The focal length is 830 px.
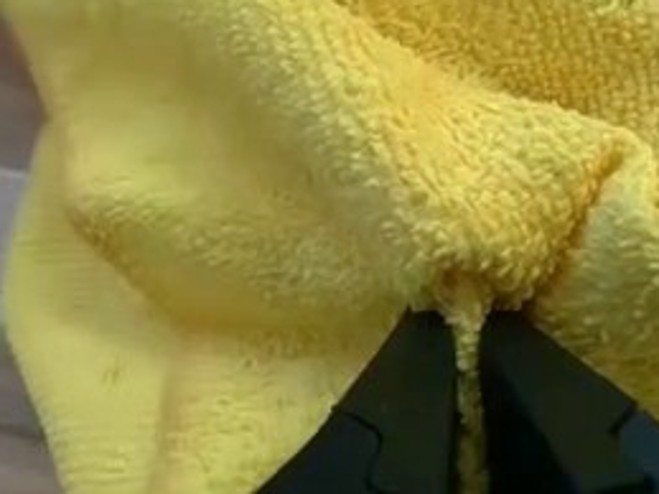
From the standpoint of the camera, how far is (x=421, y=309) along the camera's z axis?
103 mm

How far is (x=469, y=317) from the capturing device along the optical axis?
10.0 centimetres

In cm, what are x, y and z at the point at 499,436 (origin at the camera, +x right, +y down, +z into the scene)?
(1.7, 1.9, 8.4)

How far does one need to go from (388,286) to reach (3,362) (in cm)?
12.6

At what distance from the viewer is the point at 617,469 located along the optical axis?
0.064 metres

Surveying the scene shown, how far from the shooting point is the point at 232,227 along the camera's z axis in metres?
0.122

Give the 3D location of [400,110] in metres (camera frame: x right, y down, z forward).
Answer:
(0.009, -0.018, 0.107)

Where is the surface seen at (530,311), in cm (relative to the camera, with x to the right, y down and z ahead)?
(2.6, 0.8, 10.4)

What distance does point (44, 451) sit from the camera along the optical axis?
20.3cm

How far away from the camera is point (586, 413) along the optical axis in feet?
0.240

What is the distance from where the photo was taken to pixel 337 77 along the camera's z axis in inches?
4.26

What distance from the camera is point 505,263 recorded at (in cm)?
10.0

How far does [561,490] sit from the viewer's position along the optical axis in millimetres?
66
